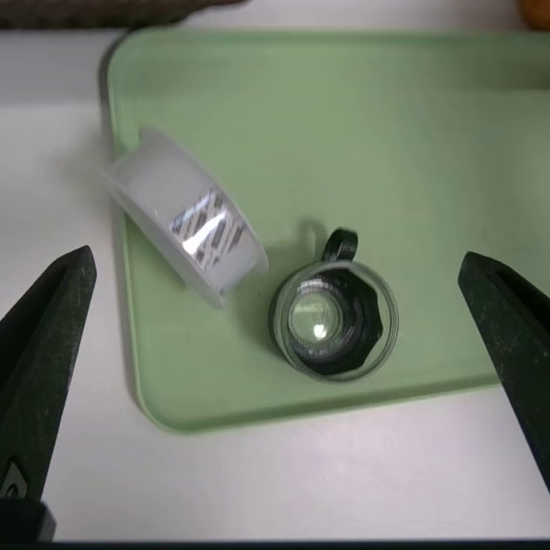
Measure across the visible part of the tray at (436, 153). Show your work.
True size ≈ 27.3 cm
Edge pixels: (341, 33), (383, 403)
Size in the image = √((383 - 341)² + (403 - 33)²) = 372 px
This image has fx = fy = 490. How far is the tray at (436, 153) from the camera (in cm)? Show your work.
Depth = focal length · true size / size in the image = 490 · 27.3 / 372 = 36.0 cm
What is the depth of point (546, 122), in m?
0.396
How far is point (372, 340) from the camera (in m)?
0.322
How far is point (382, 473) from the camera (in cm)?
35.5
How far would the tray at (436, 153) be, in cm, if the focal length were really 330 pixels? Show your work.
Depth = focal length · true size / size in the image = 330 · 27.3 / 372 = 24.2 cm
